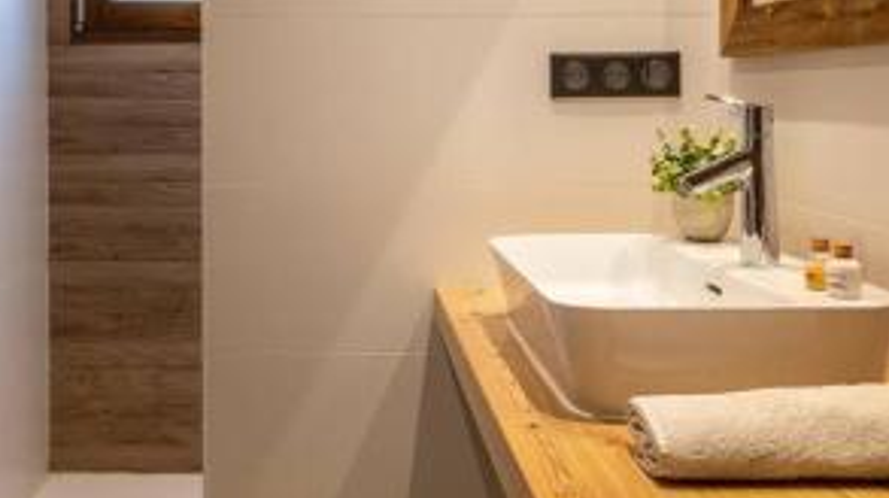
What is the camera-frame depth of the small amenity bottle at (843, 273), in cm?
116.2
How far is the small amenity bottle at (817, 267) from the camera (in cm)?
122.0
